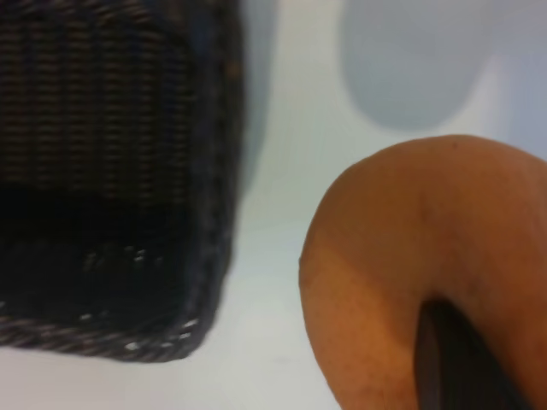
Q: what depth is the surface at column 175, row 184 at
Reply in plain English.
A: The photo places the surface at column 175, row 184 at a depth of 0.271 m.
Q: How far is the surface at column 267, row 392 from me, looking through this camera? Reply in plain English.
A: The depth of the surface at column 267, row 392 is 0.287 m.
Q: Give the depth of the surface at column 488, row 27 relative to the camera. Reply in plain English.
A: The depth of the surface at column 488, row 27 is 0.252 m.
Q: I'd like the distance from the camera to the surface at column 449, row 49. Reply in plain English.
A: The photo places the surface at column 449, row 49 at a depth of 0.255 m.
